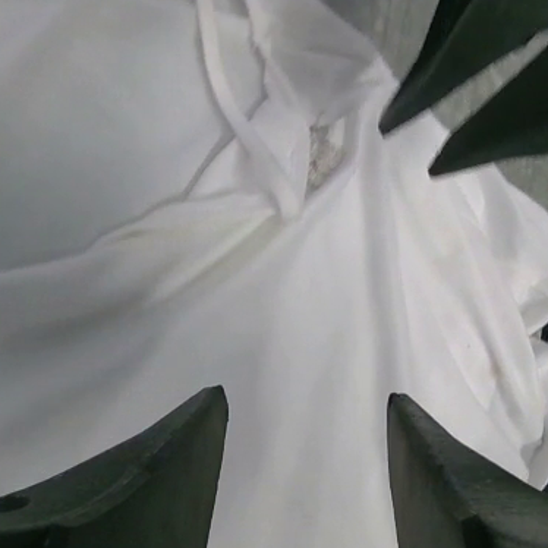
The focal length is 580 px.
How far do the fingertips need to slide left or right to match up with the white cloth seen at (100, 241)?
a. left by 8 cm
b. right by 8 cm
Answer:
a
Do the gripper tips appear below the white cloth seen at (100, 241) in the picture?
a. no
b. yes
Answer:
b
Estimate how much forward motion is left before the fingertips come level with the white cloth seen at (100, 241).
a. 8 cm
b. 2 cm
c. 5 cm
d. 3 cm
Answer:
a
